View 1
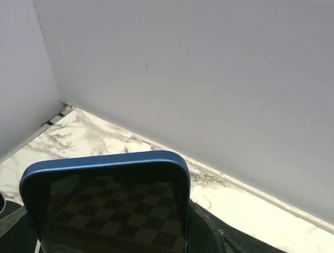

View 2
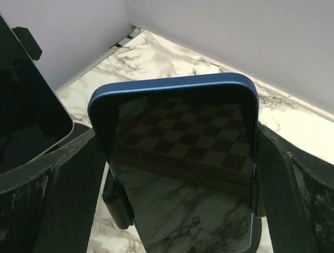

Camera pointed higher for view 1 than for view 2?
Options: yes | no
yes
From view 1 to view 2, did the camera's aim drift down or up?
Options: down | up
down
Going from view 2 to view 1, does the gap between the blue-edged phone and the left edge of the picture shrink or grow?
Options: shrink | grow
shrink
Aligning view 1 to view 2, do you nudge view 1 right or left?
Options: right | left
right
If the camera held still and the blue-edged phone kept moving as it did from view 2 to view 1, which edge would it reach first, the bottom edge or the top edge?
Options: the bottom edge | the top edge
the bottom edge
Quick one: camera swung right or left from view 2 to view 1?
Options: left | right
right
